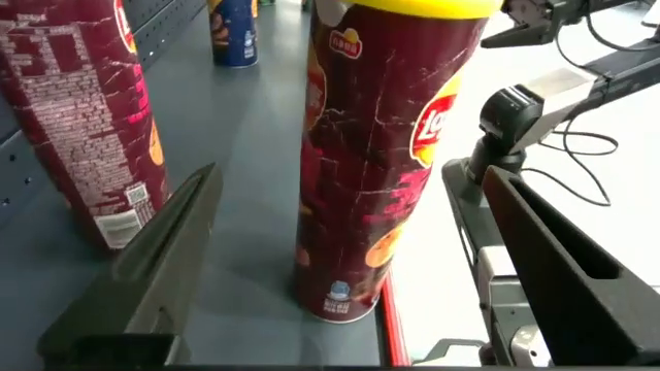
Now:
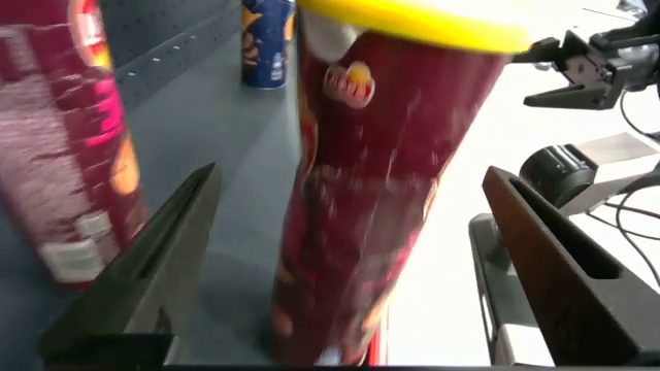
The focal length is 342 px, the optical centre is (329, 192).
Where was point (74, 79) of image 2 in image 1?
[115, 66]
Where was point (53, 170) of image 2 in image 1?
[102, 148]
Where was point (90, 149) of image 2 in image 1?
[129, 127]
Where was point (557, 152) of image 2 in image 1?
[509, 92]
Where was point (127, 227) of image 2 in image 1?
[161, 195]
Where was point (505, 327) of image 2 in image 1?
[483, 249]
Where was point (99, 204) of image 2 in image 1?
[139, 176]
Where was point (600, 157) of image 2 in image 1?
[545, 91]
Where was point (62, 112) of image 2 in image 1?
[106, 96]
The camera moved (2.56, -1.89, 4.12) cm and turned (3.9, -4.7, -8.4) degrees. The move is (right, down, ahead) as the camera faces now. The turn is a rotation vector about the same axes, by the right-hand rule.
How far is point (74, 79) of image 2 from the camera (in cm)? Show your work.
Same point in image 1: (115, 66)
Lens distortion: small
Corrected for the turn = (115, 66) rotated by (-3.9, 4.7, 8.4) degrees = (174, 71)
Parallax in x = 174 - 74 = 100 px
Pixels from centre = 174 - 329 = -155 px
Depth = (focal length * move right - pixels from centre * move ahead) / parallax = (342 * 2.56 - (-155) * 4.12) / 100 = (875.52 - (-638.6)) / 100 = 1514.12 / 100 = 15.1 cm
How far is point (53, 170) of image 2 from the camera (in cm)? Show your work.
Same point in image 1: (102, 148)
Lens distortion: small
Corrected for the turn = (102, 148) rotated by (-3.9, 4.7, 8.4) degrees = (149, 144)
Parallax in x = 149 - 53 = 96 px
Pixels from centre = 149 - 329 = -180 px
Depth = (focal length * move right - pixels from centre * move ahead) / parallax = (342 * 2.56 - (-180) * 4.12) / 96 = (875.52 - (-741.6)) / 96 = 1617.12 / 96 = 16.8 cm
